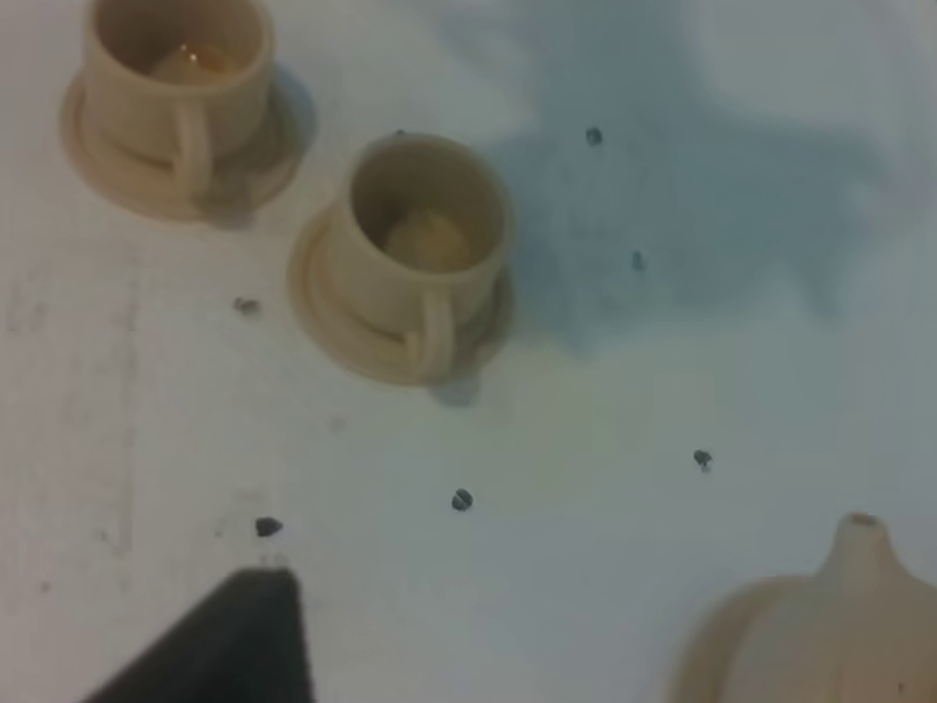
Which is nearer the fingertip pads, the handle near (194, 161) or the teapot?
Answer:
teapot
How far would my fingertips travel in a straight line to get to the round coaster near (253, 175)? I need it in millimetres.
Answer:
295
